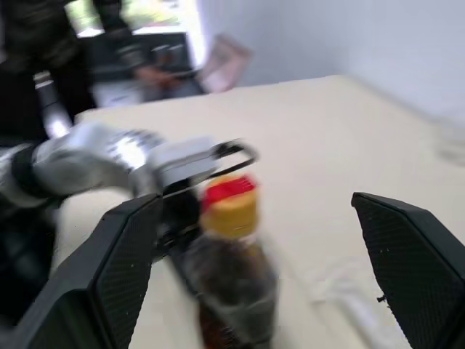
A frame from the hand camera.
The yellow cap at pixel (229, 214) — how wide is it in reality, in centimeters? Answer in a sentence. The width across the yellow cap at pixel (229, 214) works out to 2.8 cm.
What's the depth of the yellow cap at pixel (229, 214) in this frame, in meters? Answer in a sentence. The distance from the camera to the yellow cap at pixel (229, 214) is 0.141 m.
